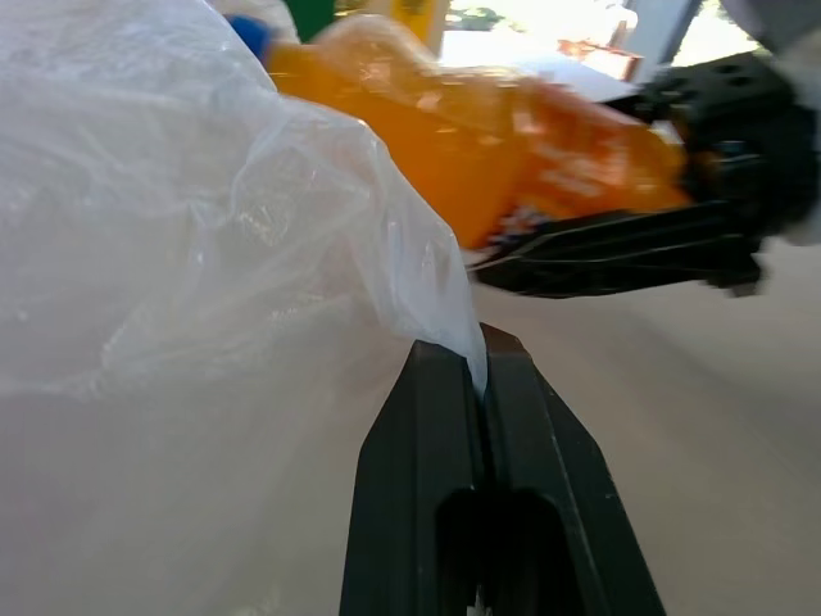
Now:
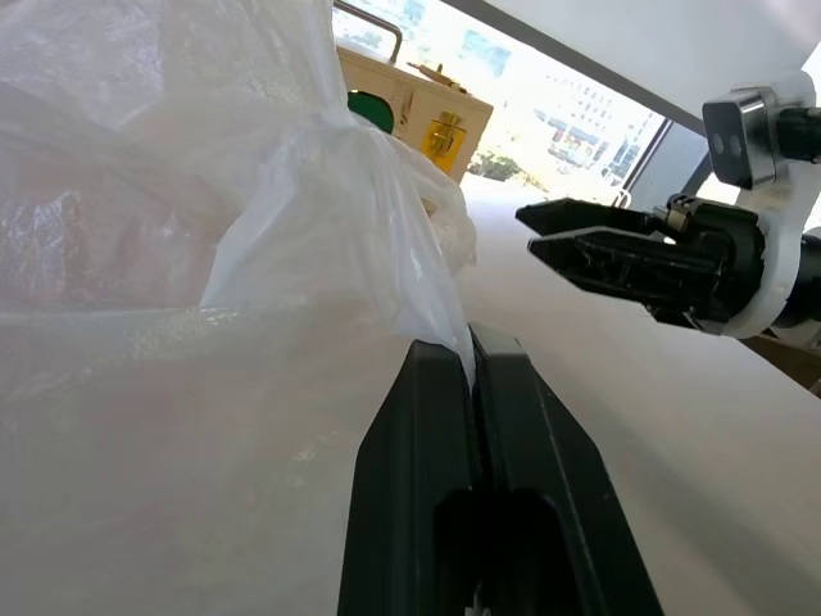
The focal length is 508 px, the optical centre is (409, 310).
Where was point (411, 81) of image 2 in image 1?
out of view
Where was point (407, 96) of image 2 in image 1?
out of view
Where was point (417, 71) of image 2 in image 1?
out of view
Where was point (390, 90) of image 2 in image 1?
out of view
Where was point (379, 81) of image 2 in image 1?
out of view
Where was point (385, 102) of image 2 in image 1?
out of view
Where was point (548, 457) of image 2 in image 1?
on the gripper
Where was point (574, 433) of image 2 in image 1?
on the gripper
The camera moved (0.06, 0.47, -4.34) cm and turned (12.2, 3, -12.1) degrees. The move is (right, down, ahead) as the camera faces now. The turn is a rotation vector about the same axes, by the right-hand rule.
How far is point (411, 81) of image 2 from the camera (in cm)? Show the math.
Match in image 1: out of view, so can't triangulate
Estimated depth: about 48.1 cm
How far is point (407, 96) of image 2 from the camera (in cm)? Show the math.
Match in image 1: out of view, so can't triangulate
Estimated depth: about 48.9 cm
